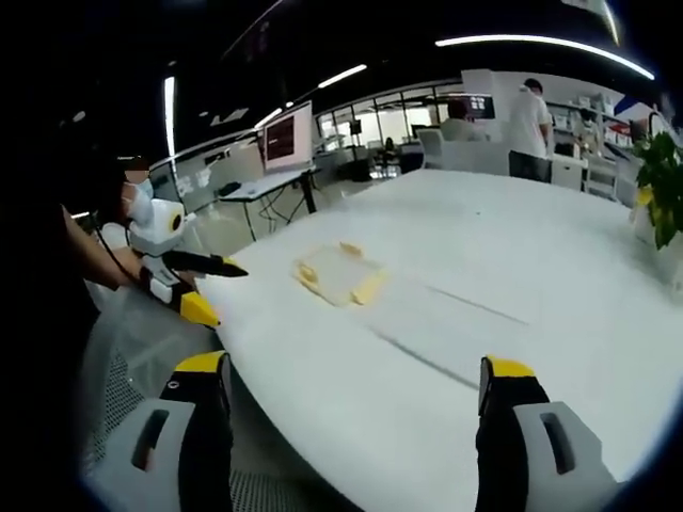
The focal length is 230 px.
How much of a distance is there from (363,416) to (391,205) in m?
0.61

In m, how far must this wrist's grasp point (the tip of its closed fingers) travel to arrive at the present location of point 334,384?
0.12

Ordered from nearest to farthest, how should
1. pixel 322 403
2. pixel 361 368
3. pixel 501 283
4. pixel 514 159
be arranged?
1. pixel 322 403
2. pixel 361 368
3. pixel 501 283
4. pixel 514 159

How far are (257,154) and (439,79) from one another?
186.84 inches

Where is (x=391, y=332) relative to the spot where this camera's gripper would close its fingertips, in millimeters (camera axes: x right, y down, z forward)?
(38, 33, 135)

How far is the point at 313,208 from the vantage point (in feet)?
3.21

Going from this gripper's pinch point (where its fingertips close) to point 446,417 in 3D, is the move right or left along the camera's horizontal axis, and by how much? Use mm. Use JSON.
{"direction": "right", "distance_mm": 76}

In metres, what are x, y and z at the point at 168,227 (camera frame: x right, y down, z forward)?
(-0.230, -0.041, 0.216)

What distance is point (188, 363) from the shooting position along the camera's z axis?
80mm

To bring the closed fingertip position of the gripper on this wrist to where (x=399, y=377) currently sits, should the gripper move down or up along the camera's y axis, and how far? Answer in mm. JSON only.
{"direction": "down", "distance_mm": 65}

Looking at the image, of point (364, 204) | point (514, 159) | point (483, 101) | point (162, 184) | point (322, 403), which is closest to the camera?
point (322, 403)

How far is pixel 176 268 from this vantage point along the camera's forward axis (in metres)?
0.26

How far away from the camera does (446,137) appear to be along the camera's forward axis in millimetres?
1970

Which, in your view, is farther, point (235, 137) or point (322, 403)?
point (235, 137)

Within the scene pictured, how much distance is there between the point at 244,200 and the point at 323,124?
18.545ft

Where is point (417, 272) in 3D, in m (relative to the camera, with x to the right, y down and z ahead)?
(0.109, 0.021, 0.356)

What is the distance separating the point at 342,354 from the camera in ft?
0.81

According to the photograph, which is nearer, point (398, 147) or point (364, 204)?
point (364, 204)

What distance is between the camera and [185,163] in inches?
161.90

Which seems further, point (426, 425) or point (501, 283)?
point (501, 283)

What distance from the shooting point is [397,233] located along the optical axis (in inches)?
19.61

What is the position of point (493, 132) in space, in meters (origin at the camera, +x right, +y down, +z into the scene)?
(2.036, -1.810, 2.372)

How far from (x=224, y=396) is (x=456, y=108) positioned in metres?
3.03

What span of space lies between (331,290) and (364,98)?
5.90 m

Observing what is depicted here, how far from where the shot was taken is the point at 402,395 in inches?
7.40

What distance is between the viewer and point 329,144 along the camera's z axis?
5.26 m

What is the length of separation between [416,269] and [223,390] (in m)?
0.34
